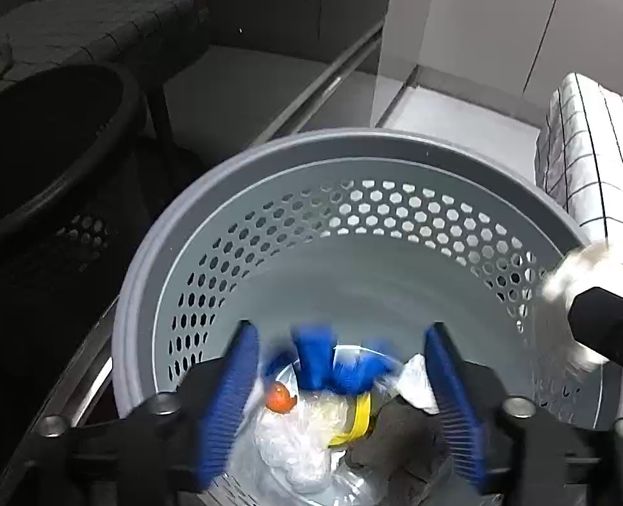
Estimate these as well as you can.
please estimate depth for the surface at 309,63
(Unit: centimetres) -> 39.6 centimetres
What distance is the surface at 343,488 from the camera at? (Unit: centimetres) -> 31.0 centimetres
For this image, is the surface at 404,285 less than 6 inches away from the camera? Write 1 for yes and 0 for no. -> 0
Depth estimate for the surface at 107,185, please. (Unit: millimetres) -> 218 millimetres
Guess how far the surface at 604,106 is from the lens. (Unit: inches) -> 14.0 inches
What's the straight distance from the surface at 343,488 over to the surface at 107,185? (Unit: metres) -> 0.310 metres
